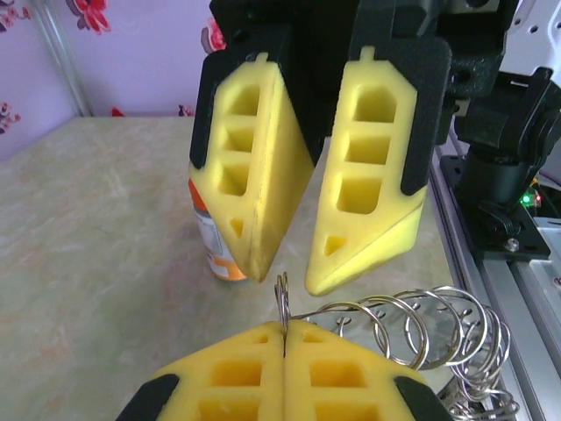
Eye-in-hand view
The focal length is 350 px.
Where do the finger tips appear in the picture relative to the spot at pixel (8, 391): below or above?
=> Above
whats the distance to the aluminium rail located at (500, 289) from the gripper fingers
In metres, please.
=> 0.299 metres
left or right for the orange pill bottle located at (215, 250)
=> Left
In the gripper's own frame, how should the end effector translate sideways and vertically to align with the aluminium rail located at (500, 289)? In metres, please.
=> Right 0.197 metres, down 0.144 metres
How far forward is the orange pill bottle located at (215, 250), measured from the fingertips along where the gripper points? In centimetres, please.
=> 18.8 centimetres
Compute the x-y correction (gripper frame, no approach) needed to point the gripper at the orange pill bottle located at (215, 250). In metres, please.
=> Left 0.065 metres, down 0.114 metres
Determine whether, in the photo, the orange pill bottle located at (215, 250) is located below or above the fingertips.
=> Above
